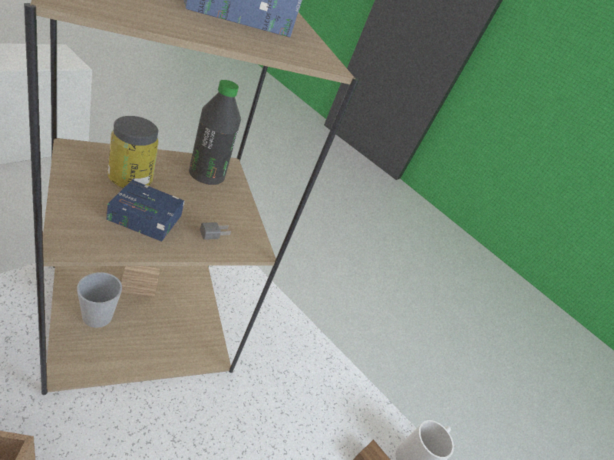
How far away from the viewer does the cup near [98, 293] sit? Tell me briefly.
Looks like 0.828m.
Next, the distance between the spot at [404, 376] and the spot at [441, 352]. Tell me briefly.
The distance is about 0.311m.
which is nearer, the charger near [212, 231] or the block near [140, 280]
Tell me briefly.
The charger is nearer the lens.
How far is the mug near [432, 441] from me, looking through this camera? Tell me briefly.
Roughly 0.833m.
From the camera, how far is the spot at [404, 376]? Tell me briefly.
The spot at [404, 376] sits about 2.033m away.
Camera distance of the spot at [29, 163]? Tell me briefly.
About 2.238m from the camera.
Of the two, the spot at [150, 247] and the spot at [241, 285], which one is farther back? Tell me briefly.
It's the spot at [241, 285].
